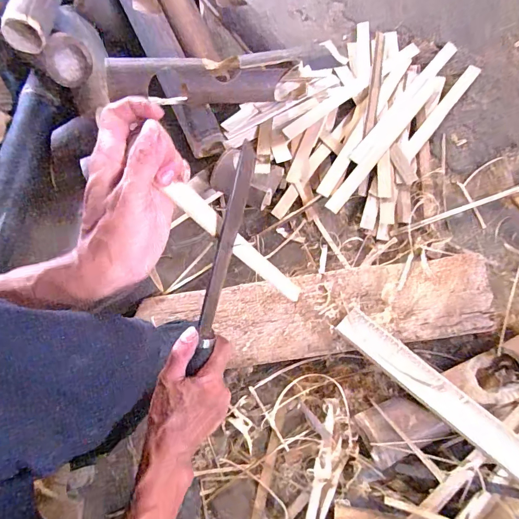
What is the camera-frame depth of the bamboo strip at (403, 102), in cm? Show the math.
Opposite edges: (453, 44), (352, 161)
Real size across the view ≈ 28.1 cm
Size in the image = √((453 − 352)² + (161 − 44)²) = 155 px
Focal length ≈ 380 px
Distance = focal length × real size / size in the image = 380 × 28.1 / 155 = 68.9 cm
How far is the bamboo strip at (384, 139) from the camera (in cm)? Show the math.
Opposite edges: (435, 78), (329, 210)
Real size across the view ≈ 29.6 cm
Size in the image = √((435 − 329)² + (210 − 78)²) = 169 px
Distance = focal length × real size / size in the image = 380 × 29.6 / 169 = 66.6 cm
